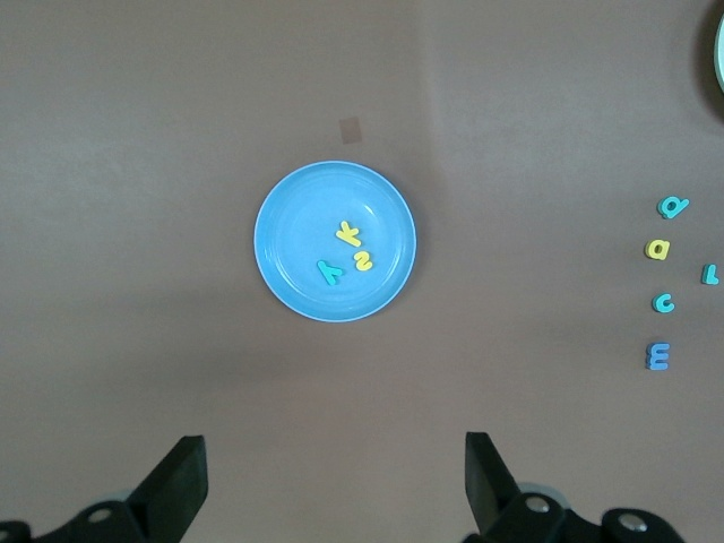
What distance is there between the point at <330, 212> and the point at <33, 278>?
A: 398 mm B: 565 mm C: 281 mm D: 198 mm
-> A
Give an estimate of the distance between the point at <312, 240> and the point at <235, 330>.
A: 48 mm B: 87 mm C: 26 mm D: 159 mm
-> D
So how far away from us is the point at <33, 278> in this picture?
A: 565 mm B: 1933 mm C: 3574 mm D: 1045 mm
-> A
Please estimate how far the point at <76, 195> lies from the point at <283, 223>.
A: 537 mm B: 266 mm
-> B
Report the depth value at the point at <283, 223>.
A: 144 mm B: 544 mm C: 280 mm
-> B
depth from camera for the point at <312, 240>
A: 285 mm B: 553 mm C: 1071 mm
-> B
